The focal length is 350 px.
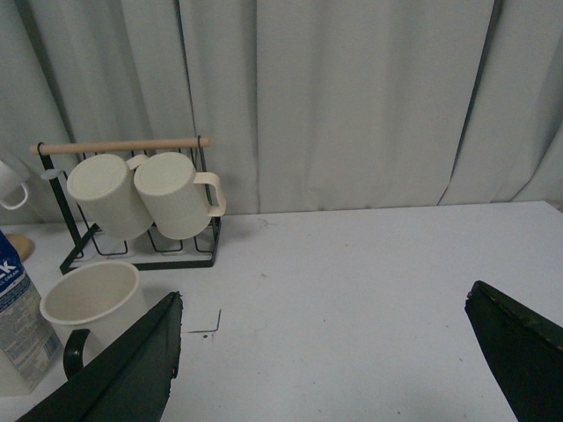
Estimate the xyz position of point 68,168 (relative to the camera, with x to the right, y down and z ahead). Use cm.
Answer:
(-32.7, -7.2, 53.1)

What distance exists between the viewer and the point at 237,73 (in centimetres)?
49.1

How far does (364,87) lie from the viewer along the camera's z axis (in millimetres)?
510

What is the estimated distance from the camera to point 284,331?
1.366 feet

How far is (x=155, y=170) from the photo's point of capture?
0.436m

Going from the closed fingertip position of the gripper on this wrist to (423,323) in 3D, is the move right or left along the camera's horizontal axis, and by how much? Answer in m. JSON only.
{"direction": "right", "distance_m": 0.165}

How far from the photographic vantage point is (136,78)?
49.7 cm

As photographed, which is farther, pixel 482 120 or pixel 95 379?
pixel 482 120

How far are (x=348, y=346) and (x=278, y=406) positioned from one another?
0.343ft

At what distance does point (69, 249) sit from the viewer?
0.576 meters

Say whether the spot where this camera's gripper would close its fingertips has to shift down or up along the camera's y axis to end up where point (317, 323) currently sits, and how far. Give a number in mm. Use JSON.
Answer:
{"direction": "down", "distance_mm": 109}

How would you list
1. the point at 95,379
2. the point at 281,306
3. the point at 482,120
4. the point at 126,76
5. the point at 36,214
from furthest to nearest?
the point at 36,214 → the point at 482,120 → the point at 126,76 → the point at 281,306 → the point at 95,379

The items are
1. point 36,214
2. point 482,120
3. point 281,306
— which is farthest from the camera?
point 36,214

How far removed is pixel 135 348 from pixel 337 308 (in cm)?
39.8

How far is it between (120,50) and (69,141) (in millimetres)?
175

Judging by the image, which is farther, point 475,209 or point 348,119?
point 475,209

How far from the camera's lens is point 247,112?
20.80 inches

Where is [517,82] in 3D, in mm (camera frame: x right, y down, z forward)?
(344, -194, 506)

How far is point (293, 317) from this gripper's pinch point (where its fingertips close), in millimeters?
351

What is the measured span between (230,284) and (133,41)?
35.0 cm

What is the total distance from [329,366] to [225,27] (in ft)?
1.421

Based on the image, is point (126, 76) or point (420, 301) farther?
point (126, 76)

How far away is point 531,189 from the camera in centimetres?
65.1

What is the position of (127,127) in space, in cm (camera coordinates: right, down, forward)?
(-23.9, -13.5, 53.8)

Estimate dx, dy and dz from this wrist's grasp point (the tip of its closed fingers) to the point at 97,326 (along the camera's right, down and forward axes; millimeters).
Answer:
(-180, 82, 225)

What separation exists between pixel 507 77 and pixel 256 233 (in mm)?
447

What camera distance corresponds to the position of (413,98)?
20.57 inches
